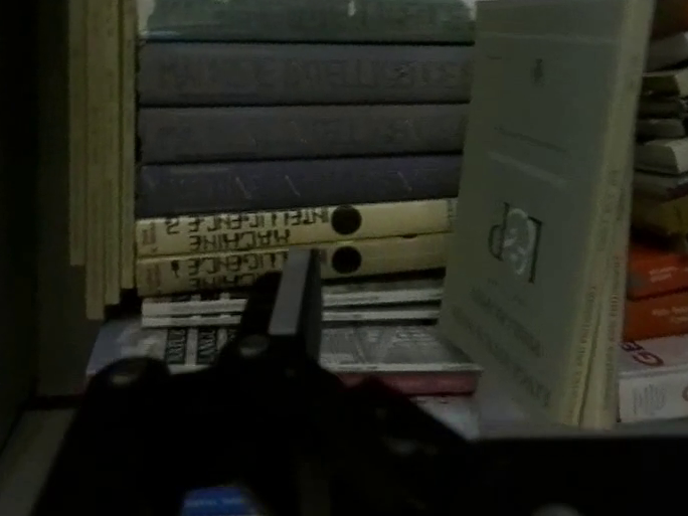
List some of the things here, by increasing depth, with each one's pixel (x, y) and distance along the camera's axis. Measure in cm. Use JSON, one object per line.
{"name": "dark gray hardcover book", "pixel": [169, 73], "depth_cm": 46.5}
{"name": "dark gray hardcover book", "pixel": [166, 135], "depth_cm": 47.7}
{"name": "dark gray hardcover book", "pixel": [163, 189], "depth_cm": 48.5}
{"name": "thin tan book", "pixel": [235, 231], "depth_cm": 50.2}
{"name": "white book", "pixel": [405, 291], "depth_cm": 53.2}
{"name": "white book", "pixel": [419, 312], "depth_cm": 53.7}

